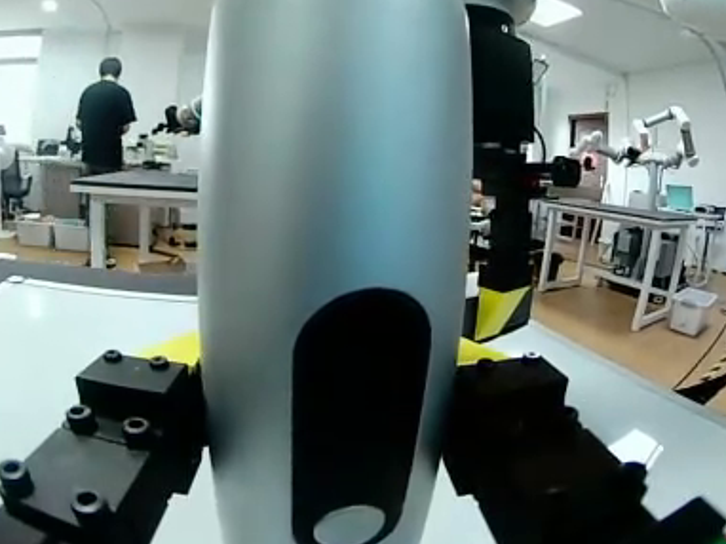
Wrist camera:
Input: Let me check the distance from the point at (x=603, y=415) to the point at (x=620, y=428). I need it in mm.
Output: The actual distance between the point at (x=603, y=415) and the point at (x=620, y=428) is close to 21 millimeters.
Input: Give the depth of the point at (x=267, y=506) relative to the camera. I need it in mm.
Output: The estimated depth of the point at (x=267, y=506) from the camera is 79 millimeters.
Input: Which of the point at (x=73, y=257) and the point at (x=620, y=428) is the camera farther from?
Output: From the camera's viewpoint, the farther of the point at (x=73, y=257) and the point at (x=620, y=428) is the point at (x=73, y=257).
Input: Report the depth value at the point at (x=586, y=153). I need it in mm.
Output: Relative to the camera, the point at (x=586, y=153) sits at a depth of 2864 millimeters.
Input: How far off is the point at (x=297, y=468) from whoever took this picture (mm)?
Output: In camera coordinates, the point at (x=297, y=468) has a depth of 75 millimeters.
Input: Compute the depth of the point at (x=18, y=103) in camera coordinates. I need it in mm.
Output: The depth of the point at (x=18, y=103) is 3377 millimeters.
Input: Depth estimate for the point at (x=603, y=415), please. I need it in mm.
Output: The point at (x=603, y=415) lies at roughly 240 millimeters from the camera.
